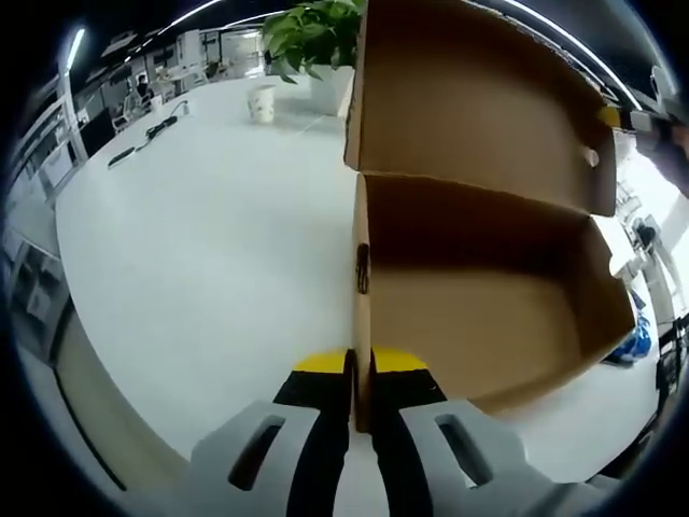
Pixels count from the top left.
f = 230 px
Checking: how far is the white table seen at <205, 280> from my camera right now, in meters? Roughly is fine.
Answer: That's 0.19 meters.
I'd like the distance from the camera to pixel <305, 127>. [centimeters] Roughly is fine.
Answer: Roughly 41 centimeters from the viewpoint.
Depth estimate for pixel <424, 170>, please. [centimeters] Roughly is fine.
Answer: Looks like 16 centimeters.
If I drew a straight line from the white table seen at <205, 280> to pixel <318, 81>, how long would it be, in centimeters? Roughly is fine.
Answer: Roughly 46 centimeters in a straight line.
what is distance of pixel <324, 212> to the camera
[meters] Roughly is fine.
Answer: Somewhere near 0.26 meters.
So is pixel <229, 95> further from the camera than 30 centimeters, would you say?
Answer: yes
